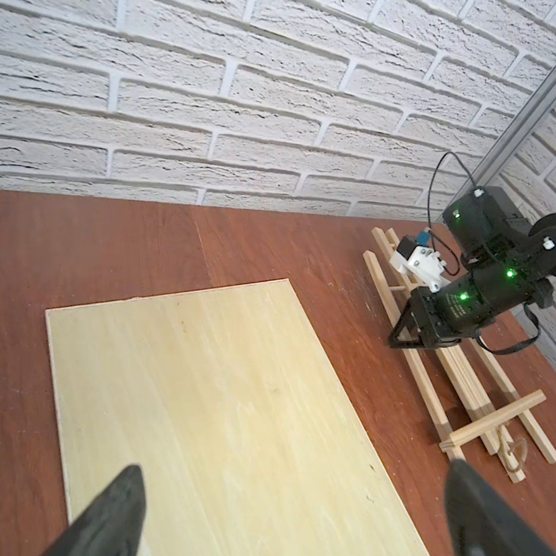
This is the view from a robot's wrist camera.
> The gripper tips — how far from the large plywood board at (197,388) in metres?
0.35m
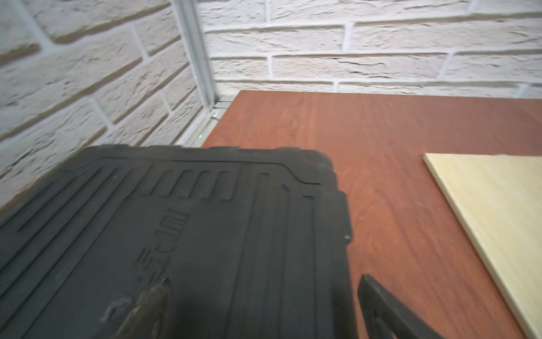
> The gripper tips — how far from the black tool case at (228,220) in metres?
0.05m
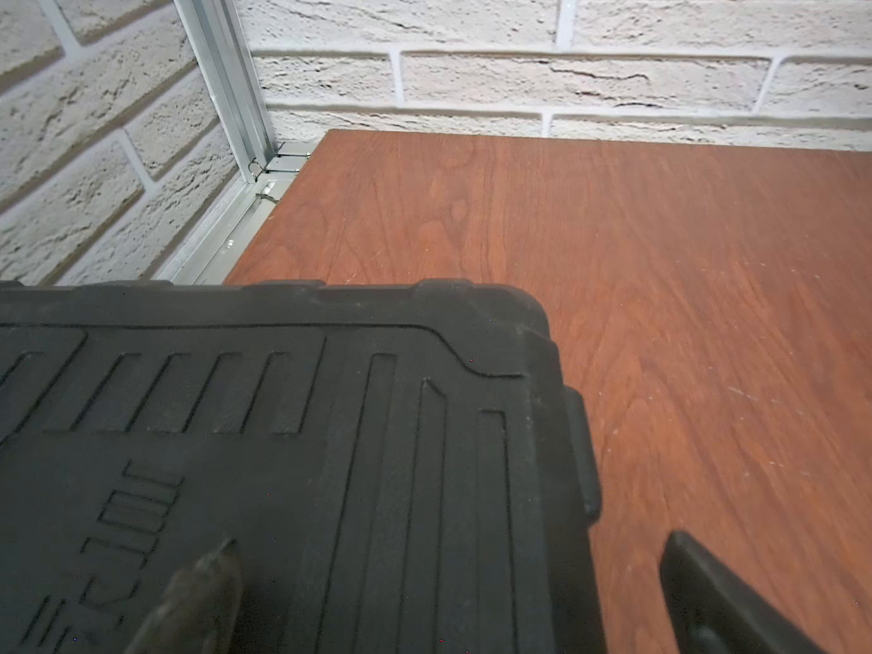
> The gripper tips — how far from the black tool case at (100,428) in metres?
0.11m
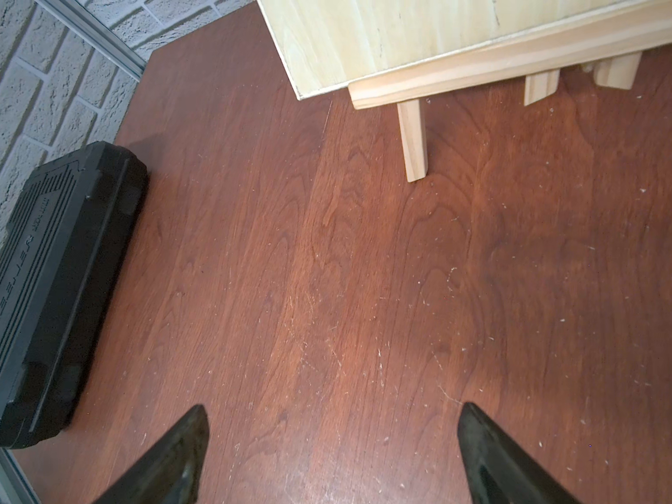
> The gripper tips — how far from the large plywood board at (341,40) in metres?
0.17m
